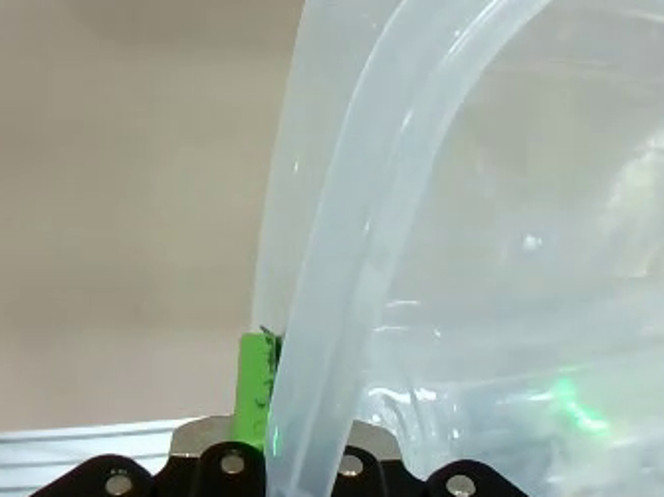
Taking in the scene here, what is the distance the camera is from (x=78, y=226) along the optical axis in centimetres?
32.3

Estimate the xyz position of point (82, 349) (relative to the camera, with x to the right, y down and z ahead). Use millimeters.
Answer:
(-129, 54, 357)

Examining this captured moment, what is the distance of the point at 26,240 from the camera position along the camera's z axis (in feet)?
1.04

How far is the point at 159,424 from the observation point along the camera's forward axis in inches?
15.80

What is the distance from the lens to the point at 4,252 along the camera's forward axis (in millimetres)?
315

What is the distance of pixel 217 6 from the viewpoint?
29.9 centimetres

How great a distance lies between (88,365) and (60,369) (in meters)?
0.01

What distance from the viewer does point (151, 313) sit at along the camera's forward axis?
0.36 metres

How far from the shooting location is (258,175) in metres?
0.35

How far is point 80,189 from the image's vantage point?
1.033ft

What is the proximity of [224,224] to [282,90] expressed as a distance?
73 millimetres

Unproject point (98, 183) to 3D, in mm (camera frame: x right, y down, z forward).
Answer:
(-107, -30, 317)

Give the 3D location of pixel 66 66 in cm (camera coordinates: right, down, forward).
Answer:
(-11.2, -7.8, 28.5)

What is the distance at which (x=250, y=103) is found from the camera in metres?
0.33

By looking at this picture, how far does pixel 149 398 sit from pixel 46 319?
8.0 centimetres
